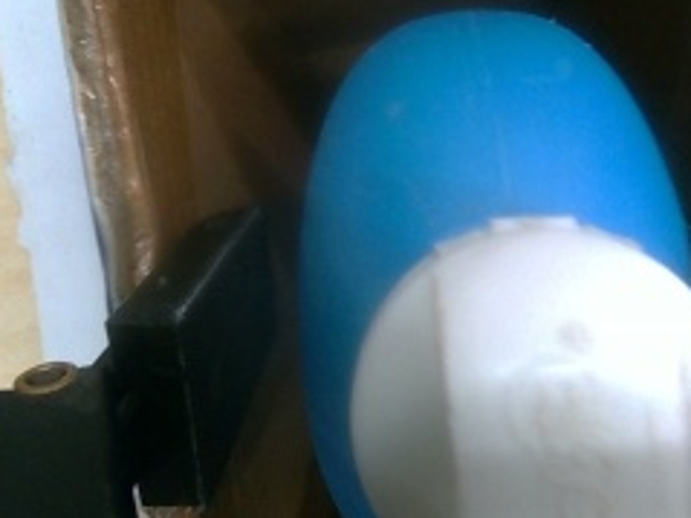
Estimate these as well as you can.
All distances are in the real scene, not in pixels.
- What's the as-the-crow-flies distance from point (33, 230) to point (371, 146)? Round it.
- Best guess: 24 cm.
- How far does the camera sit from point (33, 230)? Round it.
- Roughly 27 cm from the viewpoint.
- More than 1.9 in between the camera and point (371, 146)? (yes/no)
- Yes
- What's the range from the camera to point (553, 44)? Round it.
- About 7 cm from the camera.
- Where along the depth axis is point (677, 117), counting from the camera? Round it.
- Maybe 11 cm.
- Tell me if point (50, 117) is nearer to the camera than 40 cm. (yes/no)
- Yes
